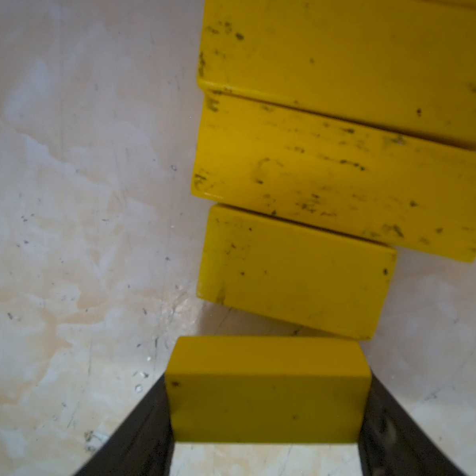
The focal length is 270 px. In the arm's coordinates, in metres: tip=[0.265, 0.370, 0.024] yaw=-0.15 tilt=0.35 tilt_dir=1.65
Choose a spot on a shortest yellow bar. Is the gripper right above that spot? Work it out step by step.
Shortest yellow bar: at (293, 273)
Where the gripper would land: (264, 363)
Offset right in the image ≈ 0.011 m
Offset up in the image ≈ 0.040 m
Image right, in the arm's axes = (cos(yaw), sin(yaw)) = (cos(-0.15), sin(-0.15)) = (0.989, -0.149)
Image up, in the arm's axes = (-sin(yaw), cos(yaw)) = (0.149, 0.989)
Move = offset right · image right + offset up · image up = 0.011 · (0.989, -0.149) + 0.040 · (0.149, 0.989) = (0.017, 0.038) m
Target = tip + move = (0.265, 0.370) + (0.017, 0.038) = (0.282, 0.408) m
Length of the move = √(0.017² + 0.038²) = 0.042 m
Lined up (within 0.02 m)? 0.042 ≥ 0.02, so no
